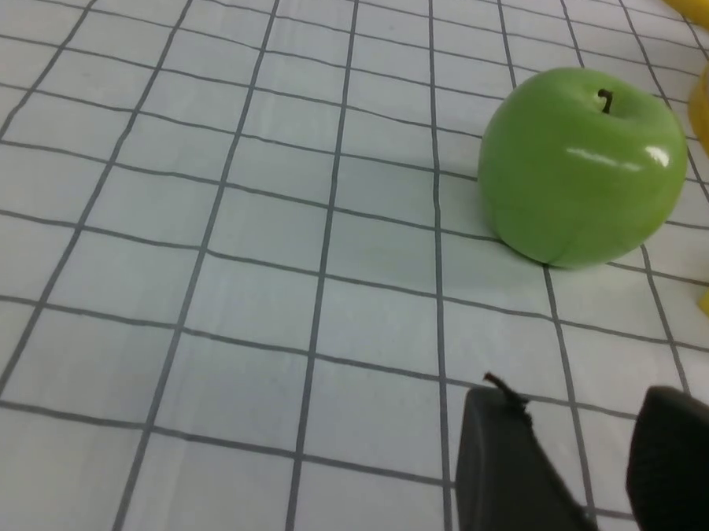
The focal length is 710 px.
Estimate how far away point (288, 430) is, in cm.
22.8
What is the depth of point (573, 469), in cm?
23.7
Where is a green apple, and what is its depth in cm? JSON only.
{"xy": [584, 146], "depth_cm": 26.0}
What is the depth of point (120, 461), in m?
0.211
